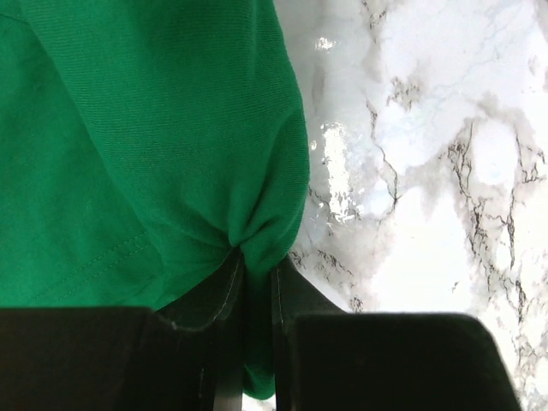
Which sits further from the lens, the surface at (291,265) or the surface at (96,188)?
It's the surface at (96,188).

Need depth of the fabric located at (145,128) from the camera. (in millimeters)
Roughly 100 mm.

What's the spatial distance between the fabric located at (145,128) and the surface at (223,46)? (in millimeters)
About 33 mm.

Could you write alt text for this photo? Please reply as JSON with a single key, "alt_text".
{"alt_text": "Black gripper fingers pinching a piece of green fabric on a white surface with dark marbled veins."}

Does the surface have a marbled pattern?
Yes, it does.

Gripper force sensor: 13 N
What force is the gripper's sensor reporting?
13 N

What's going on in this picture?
A black gripper is pinching a bunched part of a green cloth over a white, marble-patterned surface.

